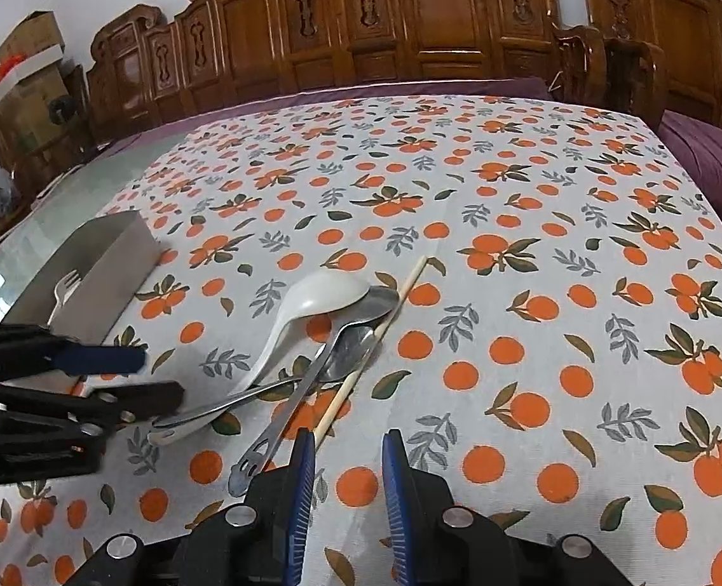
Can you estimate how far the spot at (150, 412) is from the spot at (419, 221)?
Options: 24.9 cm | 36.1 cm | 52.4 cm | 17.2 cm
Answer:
24.9 cm
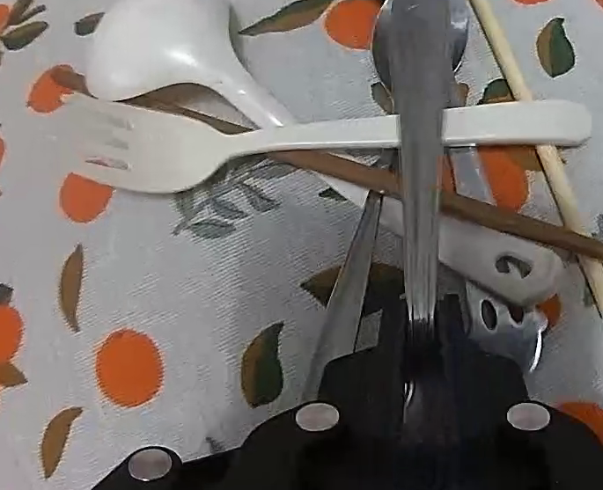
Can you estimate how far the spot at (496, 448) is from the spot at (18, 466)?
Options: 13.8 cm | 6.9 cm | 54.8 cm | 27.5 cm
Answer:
13.8 cm
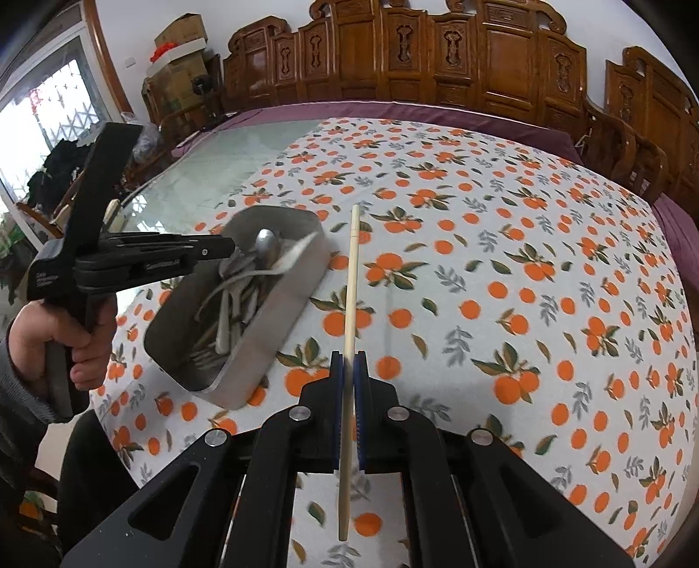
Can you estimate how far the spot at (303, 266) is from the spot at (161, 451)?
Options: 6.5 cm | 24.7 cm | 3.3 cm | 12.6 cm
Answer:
24.7 cm
